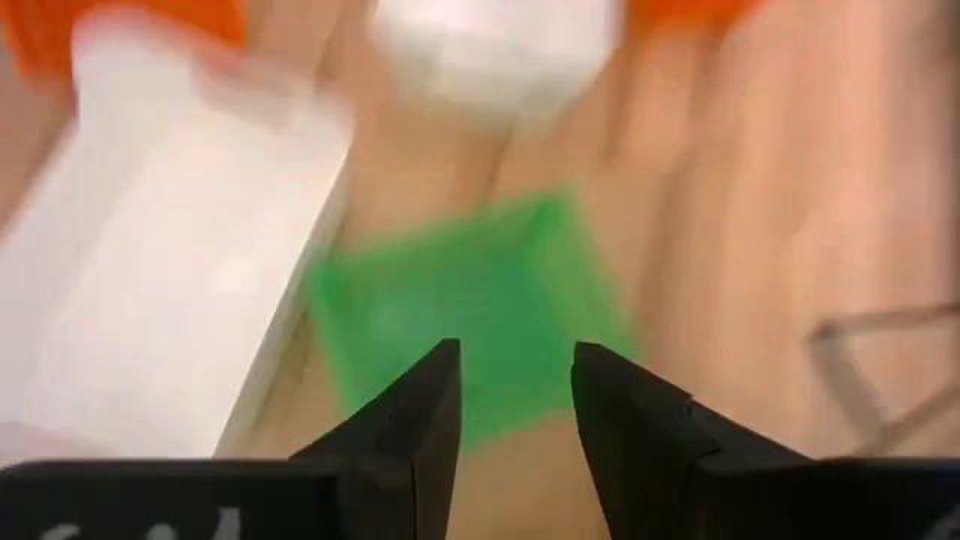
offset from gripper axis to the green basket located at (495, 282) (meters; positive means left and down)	(-0.002, 0.062)
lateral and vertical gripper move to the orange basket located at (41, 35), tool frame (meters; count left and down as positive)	(0.238, -0.084)
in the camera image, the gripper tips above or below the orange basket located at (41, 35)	below
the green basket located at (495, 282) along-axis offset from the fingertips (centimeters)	20.0
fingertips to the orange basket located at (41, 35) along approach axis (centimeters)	18.4
